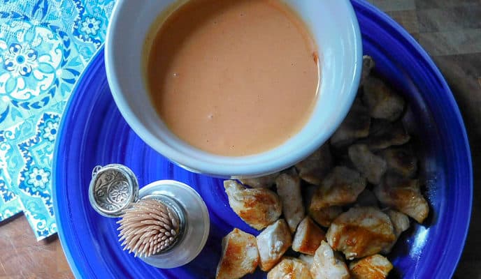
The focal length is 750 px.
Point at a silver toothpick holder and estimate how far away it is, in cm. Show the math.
Position in the image: (170, 194)
Edges: (93, 172), (206, 240)
Size in pixels = √((206 − 93)² + (240 − 172)²) = 132 px
True size ≈ 7.6 cm
Depth = focal length × true size / size in pixels = 750 × 7.6 / 132 = 43.2 cm
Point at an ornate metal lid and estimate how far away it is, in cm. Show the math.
Position in the image: (112, 189)
Edges: (103, 215), (121, 164)
Size in pixels = √((121 − 103)² + (215 − 164)²) = 54 px
True size ≈ 3.1 cm
Depth = focal length × true size / size in pixels = 750 × 3.1 / 54 = 43.1 cm
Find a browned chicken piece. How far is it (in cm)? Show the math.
Position in the image: (361, 232)
Edges: (326, 237), (393, 227)
Size in pixels = √((393 − 326)² + (237 − 227)²) = 68 px
True size ≈ 3.8 cm
Depth = focal length × true size / size in pixels = 750 × 3.8 / 68 = 41.9 cm
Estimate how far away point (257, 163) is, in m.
0.36
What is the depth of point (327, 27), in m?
0.39
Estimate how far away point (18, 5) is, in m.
0.47
